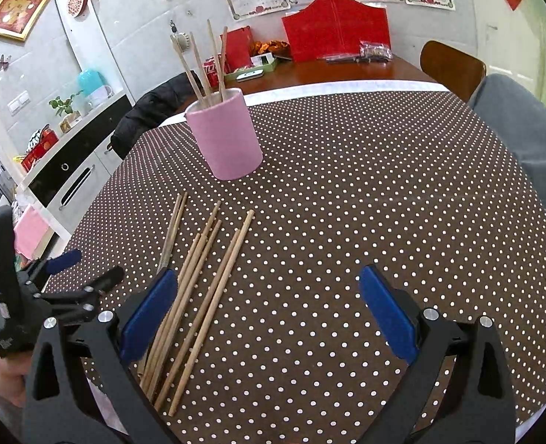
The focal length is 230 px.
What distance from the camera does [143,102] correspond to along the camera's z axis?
659 millimetres

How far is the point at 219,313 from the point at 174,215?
15.6 cm

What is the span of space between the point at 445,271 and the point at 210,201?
0.284 metres

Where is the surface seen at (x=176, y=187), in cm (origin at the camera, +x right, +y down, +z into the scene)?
(-15.3, -5.3, 33.8)

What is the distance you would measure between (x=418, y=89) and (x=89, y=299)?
0.648 m

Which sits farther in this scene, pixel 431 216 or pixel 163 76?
pixel 163 76

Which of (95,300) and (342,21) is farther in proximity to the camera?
(342,21)

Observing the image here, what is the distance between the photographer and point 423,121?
29.7 centimetres

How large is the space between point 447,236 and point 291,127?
301 mm

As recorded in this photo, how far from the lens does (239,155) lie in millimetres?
290

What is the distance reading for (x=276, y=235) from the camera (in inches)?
9.33

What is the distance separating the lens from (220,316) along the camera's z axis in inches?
7.64

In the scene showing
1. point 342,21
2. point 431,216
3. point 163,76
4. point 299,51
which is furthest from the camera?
point 163,76

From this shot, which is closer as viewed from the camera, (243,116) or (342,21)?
(243,116)

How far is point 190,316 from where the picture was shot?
200 mm

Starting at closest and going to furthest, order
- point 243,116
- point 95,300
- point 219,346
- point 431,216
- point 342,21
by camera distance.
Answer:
point 95,300 < point 219,346 < point 431,216 < point 243,116 < point 342,21

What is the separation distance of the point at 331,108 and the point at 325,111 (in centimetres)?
1.4

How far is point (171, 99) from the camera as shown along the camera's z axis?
731 millimetres

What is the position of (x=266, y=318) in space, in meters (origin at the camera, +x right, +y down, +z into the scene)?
(-0.005, 0.082, 0.183)

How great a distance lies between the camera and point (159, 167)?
40.5 centimetres

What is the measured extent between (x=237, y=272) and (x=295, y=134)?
24.5cm

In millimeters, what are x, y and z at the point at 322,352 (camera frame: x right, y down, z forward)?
(38, 101, 153)

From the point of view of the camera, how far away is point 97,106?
0.993m
